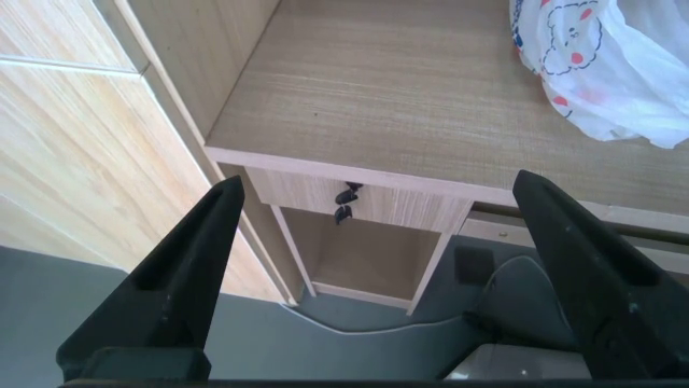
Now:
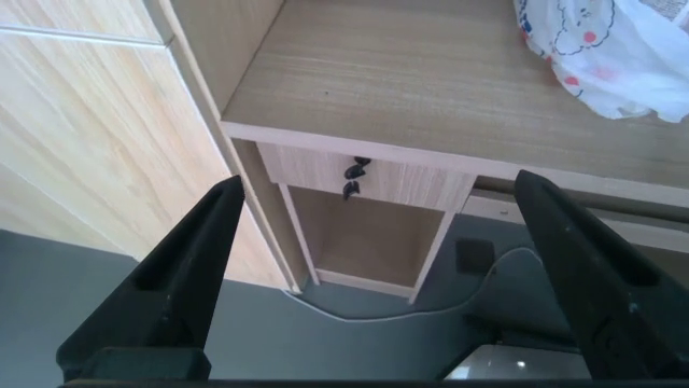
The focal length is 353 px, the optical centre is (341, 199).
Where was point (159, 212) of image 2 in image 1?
[148, 231]
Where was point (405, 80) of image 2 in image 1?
[397, 99]
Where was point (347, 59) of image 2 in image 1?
[337, 77]
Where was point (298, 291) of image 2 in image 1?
[295, 303]
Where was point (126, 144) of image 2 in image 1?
[109, 169]
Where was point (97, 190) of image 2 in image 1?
[83, 210]
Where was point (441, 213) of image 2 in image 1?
[438, 234]
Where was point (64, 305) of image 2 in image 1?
[56, 320]
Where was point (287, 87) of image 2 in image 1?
[275, 108]
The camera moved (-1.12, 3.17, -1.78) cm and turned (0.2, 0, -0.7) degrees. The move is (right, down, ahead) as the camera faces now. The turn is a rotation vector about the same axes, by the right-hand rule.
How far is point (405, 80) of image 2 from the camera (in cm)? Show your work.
Same point in image 1: (397, 99)
Lens distortion: small
With the camera's turn undone = (397, 99) rotated by (-0.2, 0, 0.7) degrees = (398, 101)
Shift in y = 101 - 80 = 21 px
Pixels from centre = 101 - 199 = -98 px
Depth = (focal length * move down - pixels from centre * move ahead) / shift = (353 * 3.17 - (-98) * (-1.78)) / 21 = (1119.01 - 174.44) / 21 = 944.57 / 21 = 45.0 cm
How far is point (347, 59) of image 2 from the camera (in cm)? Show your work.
Same point in image 1: (337, 77)
Lens distortion: small
With the camera's turn undone = (337, 77) rotated by (-0.2, 0, 0.7) degrees = (338, 78)
Shift in y = 78 - 59 = 19 px
Pixels from centre = 78 - 199 = -121 px
Depth = (focal length * move down - pixels from centre * move ahead) / shift = (353 * 3.17 - (-121) * (-1.78)) / 19 = (1119.01 - 215.38) / 19 = 903.63 / 19 = 47.6 cm
